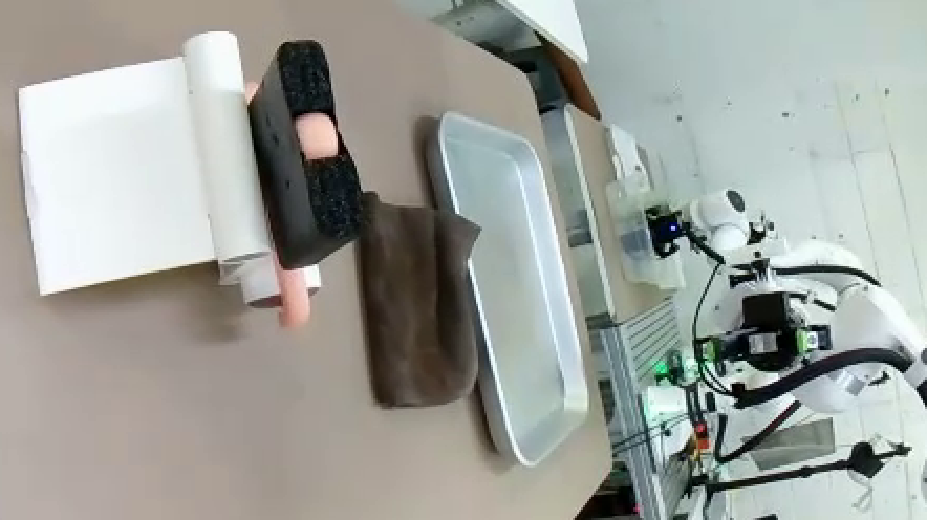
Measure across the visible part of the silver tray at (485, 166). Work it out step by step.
True size ≈ 36.1 cm
Edges: (474, 120), (551, 451)
Apparent size = √((551 - 474)² + (451 - 120)²) = 340 px
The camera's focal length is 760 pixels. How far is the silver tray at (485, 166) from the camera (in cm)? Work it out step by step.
Depth = focal length × true size / apparent size = 760 × 36.1 / 340 = 80.7 cm
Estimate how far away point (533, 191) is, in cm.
95.1
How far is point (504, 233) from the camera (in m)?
0.859
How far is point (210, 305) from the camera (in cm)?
41.9
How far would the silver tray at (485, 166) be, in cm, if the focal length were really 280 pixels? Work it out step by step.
Depth = focal length × true size / apparent size = 280 × 36.1 / 340 = 29.7 cm
